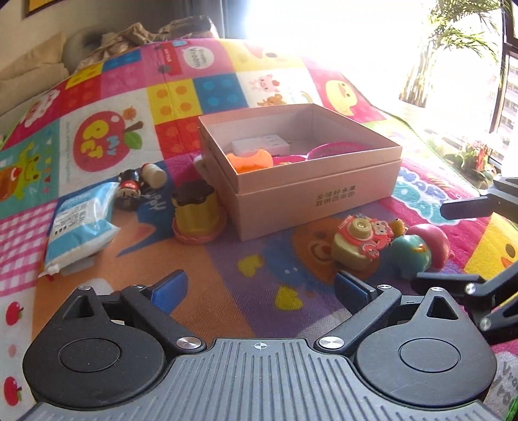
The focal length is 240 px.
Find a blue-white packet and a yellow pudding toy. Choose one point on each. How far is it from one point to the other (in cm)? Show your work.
Blue-white packet: at (79, 227), depth ≈ 18.0 cm
Yellow pudding toy: at (196, 214), depth ≈ 21.1 cm
Offset in the image plane ≈ 11.2 cm
Depth offset = 21.1 - 18.0 = 3.1 cm
Total distance = √(offset in the image plane² + depth offset²) = √(11.2² + 3.1²) = 11.6 cm
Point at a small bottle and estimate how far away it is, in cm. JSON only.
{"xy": [154, 174], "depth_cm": 28.9}
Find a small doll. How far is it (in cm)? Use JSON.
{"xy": [129, 191], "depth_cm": 25.9}
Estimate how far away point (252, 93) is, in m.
0.488
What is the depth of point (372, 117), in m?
0.589
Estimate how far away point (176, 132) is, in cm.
41.5
